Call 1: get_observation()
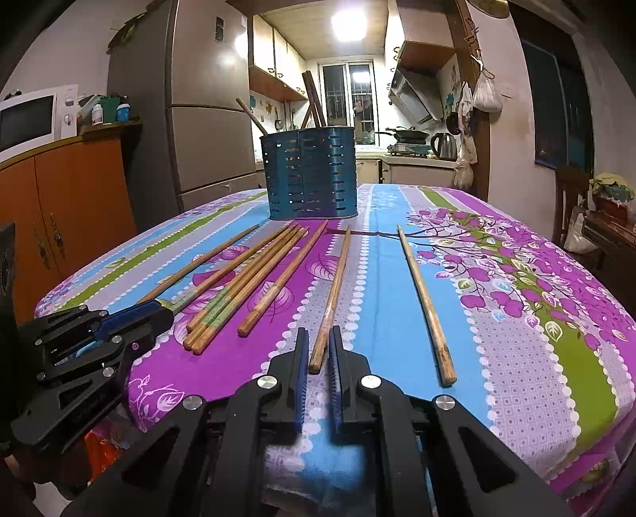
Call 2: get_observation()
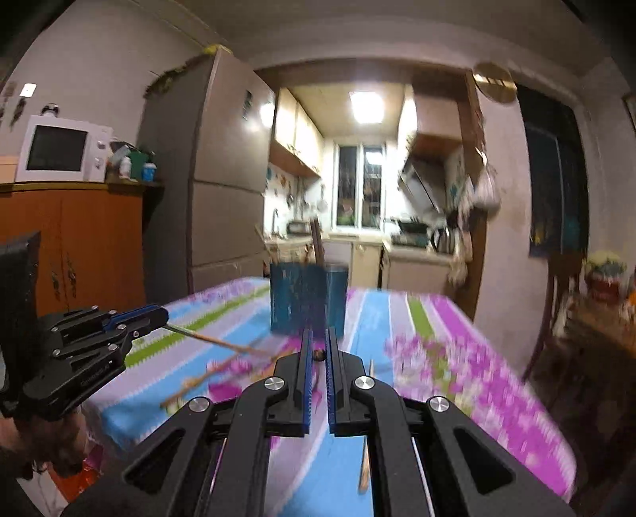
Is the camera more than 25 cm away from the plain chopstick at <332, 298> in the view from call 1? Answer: No
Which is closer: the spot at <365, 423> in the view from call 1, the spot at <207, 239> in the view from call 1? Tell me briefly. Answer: Should be the spot at <365, 423> in the view from call 1.
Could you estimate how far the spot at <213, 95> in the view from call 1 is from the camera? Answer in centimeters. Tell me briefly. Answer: Somewhere near 79.5 cm.
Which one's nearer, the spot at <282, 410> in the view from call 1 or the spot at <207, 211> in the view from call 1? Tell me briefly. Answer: The nearer one is the spot at <282, 410> in the view from call 1.
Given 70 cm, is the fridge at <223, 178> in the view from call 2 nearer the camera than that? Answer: No
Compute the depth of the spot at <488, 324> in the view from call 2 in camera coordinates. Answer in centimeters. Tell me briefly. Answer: 124.3 cm from the camera.
